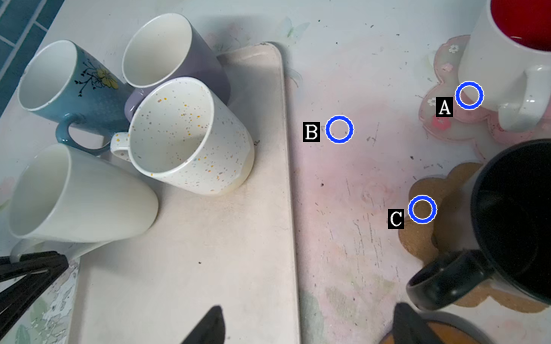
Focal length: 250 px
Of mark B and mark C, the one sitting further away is mark B.
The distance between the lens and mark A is 23.5 cm.
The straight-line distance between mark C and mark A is 11.8 cm.
